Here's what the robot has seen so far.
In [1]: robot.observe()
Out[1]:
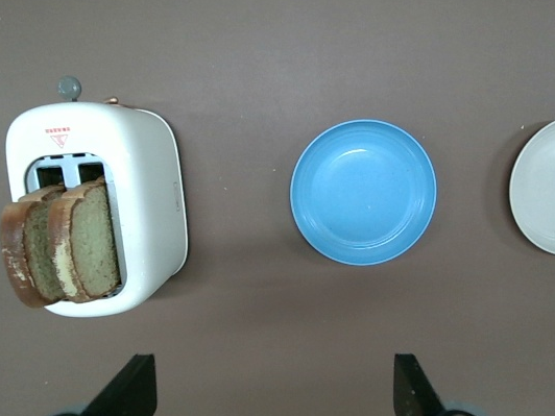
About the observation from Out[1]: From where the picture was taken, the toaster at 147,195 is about 0.437 meters away.
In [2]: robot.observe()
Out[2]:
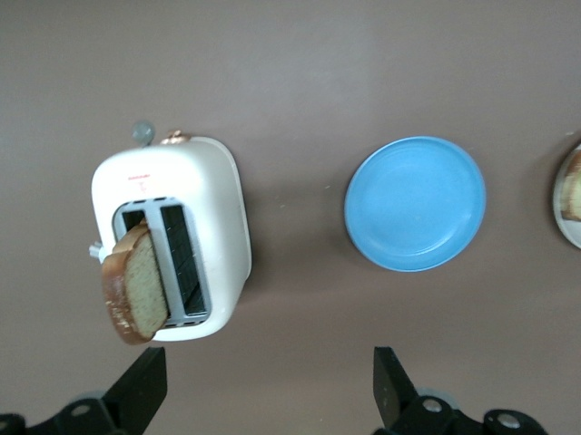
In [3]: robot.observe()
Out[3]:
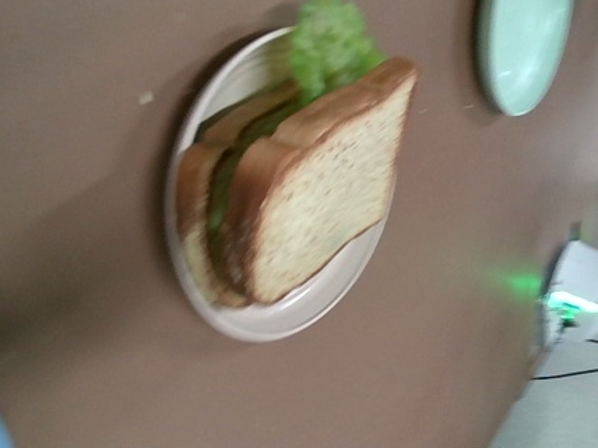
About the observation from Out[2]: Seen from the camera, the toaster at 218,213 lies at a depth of 0.384 meters.
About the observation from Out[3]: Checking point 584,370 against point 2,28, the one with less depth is point 2,28.
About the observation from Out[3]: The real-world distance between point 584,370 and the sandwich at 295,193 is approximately 1.081 meters.
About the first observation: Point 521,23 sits 0.524 meters from the camera.
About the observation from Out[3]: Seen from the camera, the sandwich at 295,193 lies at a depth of 0.262 meters.
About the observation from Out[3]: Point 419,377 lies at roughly 0.623 meters from the camera.
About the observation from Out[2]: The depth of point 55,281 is 0.566 meters.
